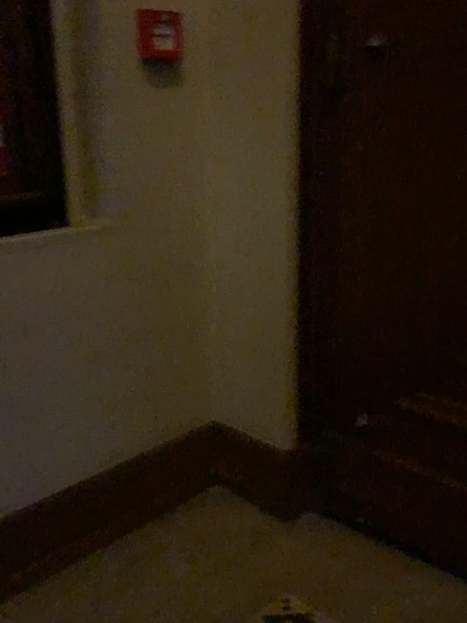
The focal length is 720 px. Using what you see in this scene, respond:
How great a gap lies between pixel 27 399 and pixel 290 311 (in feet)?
2.61

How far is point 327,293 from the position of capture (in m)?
2.18

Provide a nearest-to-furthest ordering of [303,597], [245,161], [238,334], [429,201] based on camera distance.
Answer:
1. [429,201]
2. [303,597]
3. [245,161]
4. [238,334]

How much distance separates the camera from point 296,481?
234cm

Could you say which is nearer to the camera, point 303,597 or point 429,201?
point 429,201

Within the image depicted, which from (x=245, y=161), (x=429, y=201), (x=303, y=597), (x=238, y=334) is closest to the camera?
(x=429, y=201)

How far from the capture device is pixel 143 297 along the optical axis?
2.20 meters

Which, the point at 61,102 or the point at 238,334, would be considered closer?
the point at 61,102

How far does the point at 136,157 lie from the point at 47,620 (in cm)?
126

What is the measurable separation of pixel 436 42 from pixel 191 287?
107 cm

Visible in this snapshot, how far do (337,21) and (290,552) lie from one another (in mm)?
1533

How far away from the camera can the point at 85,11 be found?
6.44 feet

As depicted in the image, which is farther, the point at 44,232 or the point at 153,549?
the point at 153,549

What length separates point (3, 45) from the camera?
1835mm

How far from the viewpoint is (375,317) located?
2.07 metres

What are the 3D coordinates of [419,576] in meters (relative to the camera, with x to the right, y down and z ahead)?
(0.52, 0.74, 2.05)

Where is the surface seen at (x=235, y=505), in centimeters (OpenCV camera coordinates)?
(1, 63, 241)

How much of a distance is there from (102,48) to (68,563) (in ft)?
4.80

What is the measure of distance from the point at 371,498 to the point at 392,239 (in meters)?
0.81

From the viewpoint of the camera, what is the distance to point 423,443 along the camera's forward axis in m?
2.04

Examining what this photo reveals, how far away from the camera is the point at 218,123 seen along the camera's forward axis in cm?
223

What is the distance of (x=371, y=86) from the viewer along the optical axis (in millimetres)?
1900

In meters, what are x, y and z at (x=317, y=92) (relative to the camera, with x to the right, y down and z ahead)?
(0.24, -0.62, 2.01)
